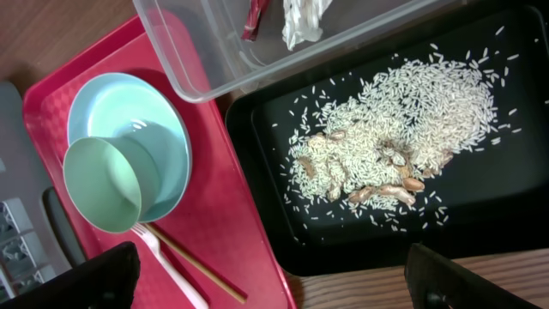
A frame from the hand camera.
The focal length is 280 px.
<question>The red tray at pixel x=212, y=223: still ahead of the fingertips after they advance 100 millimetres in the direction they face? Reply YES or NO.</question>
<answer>YES.</answer>
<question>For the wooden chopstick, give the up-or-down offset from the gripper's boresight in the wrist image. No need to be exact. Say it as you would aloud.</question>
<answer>Two hundred three millimetres down.</answer>
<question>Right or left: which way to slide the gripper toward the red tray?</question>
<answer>Left.</answer>
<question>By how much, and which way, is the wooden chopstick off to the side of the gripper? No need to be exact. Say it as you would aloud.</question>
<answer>One hundred twelve millimetres left.</answer>
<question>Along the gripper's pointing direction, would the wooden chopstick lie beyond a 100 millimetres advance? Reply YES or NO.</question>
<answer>YES.</answer>
